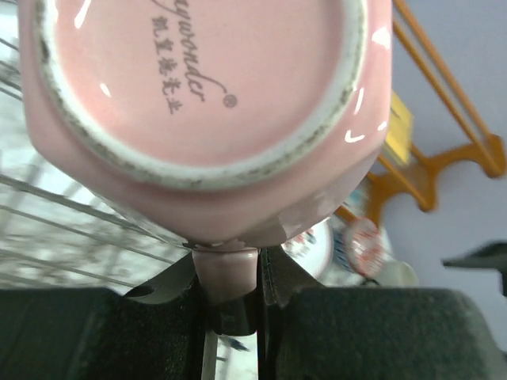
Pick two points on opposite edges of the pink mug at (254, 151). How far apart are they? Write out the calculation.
True span ≈ 7.4 cm
Endpoints: (39, 151), (378, 151)
Span in pixels = 378 - 39 = 339 px
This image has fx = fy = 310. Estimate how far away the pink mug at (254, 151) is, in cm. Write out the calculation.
Distance = focal length · true span / span in pixels = 310 · 7.4 / 339 = 6.8 cm
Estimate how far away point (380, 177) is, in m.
0.819
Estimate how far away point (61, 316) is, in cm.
3.2
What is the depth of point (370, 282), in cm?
62.8
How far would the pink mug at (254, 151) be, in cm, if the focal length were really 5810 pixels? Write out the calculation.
Distance = focal length · true span / span in pixels = 5810 · 7.4 / 339 = 126.8 cm
